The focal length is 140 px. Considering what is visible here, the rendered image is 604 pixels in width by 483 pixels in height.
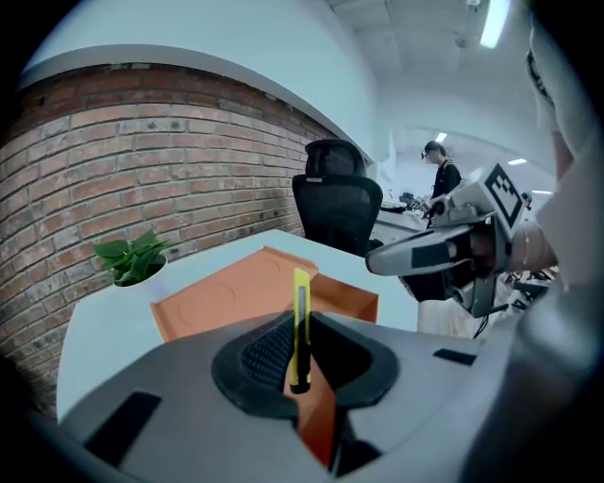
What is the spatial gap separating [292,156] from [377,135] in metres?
2.024

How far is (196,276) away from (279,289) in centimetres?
26.4

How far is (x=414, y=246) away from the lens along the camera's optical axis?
105 mm

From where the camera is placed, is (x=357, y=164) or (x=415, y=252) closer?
(x=415, y=252)

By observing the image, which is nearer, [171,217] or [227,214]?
[171,217]

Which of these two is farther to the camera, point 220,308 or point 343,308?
point 343,308

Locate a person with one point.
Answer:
[444, 176]

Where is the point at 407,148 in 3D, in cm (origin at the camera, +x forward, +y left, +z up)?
(350.2, -336.0, 300.2)

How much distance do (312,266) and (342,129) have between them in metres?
1.221

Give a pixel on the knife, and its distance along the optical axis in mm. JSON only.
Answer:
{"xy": [300, 295], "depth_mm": 115}

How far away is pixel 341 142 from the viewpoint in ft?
1.550

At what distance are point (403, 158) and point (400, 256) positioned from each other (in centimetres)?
557.1

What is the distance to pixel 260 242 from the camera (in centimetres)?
53.8

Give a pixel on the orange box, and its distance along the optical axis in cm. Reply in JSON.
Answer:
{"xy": [247, 295], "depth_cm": 19.3}

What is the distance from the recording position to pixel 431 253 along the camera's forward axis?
0.097 m

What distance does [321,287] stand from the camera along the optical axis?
276mm

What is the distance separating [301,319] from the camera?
10.8 cm

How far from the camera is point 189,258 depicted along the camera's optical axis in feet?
1.279

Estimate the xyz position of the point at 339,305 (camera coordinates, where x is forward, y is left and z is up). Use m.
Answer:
(0.263, -0.072, -0.126)

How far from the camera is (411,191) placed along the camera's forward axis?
383.3 cm
